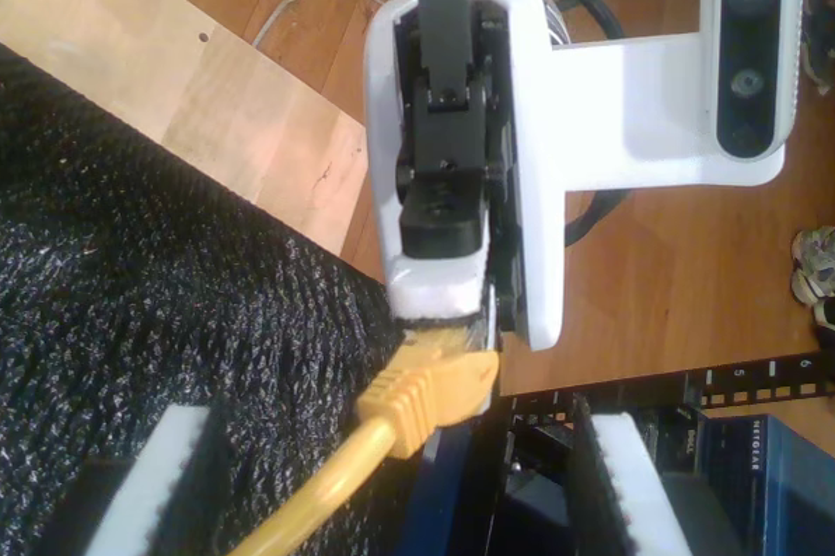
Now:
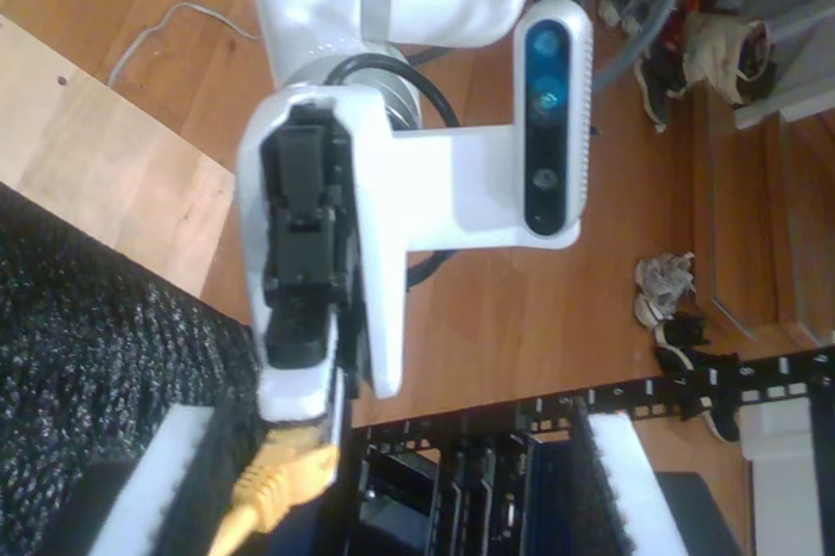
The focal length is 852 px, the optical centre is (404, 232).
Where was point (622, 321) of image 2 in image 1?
[779, 298]
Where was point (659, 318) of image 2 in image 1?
[819, 295]
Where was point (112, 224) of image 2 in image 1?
[253, 182]
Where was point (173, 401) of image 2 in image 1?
[313, 360]
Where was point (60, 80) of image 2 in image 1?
[202, 36]
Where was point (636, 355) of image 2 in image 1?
[793, 334]
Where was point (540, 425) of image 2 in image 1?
[710, 399]
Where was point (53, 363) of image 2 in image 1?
[196, 318]
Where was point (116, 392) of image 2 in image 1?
[258, 350]
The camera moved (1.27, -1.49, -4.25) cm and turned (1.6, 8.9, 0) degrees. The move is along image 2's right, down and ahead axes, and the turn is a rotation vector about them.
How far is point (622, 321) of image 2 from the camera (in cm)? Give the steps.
Same point in image 1: (779, 298)
Lens distortion: small
With the camera's turn undone = (779, 298) rotated by (-1.6, -8.9, 0) degrees = (631, 318)
Disparity in x = 631 - 622 = 9 px, too small to triangulate
Depth by eye ≈ 315.6 cm
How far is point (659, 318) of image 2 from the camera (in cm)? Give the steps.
Same point in image 1: (819, 295)
Lens distortion: small
With the camera's turn undone = (819, 295) rotated by (-1.6, -8.9, 0) degrees = (666, 315)
Disparity in x = 666 - 659 = 7 px, too small to triangulate
Depth by eye ≈ 341.3 cm
